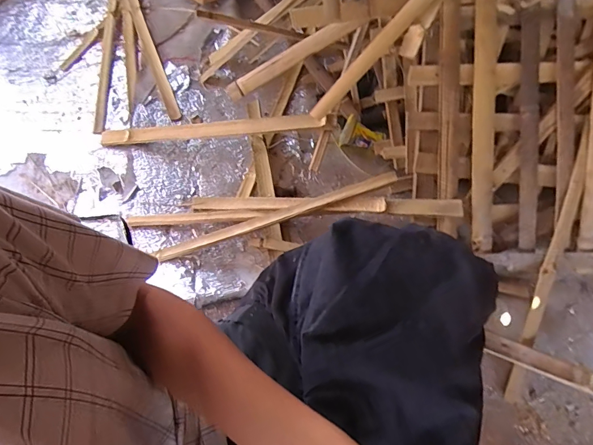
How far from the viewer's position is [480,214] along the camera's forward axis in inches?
28.21

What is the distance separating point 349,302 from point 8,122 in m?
0.908

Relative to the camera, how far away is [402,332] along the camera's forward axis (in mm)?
487

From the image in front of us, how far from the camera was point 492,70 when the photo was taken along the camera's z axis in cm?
70.2

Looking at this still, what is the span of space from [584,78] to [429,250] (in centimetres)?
47.5

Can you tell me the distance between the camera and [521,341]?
2.218 ft

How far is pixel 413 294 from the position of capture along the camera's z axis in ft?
1.634

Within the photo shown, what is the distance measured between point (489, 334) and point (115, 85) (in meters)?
0.939

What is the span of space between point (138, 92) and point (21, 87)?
27.1cm

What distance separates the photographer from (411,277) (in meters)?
0.505

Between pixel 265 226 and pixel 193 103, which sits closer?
pixel 265 226

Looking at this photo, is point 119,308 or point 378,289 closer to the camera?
point 119,308

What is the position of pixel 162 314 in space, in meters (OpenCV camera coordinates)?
(-0.139, 0.095, 0.392)

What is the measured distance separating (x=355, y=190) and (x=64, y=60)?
2.528 feet

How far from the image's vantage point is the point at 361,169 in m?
0.828

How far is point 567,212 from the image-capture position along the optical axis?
70.6 centimetres

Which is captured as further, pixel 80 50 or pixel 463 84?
pixel 80 50

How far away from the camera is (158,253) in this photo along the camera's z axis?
740mm

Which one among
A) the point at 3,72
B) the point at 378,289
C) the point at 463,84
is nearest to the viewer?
the point at 378,289

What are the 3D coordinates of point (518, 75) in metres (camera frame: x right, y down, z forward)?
(0.396, -0.263, 0.724)

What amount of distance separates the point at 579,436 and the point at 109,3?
4.409 ft

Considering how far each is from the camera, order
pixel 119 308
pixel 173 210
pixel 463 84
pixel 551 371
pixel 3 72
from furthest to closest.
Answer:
1. pixel 3 72
2. pixel 173 210
3. pixel 463 84
4. pixel 551 371
5. pixel 119 308

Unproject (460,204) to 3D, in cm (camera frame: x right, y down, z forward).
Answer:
(28.9, -3.2, 71.0)
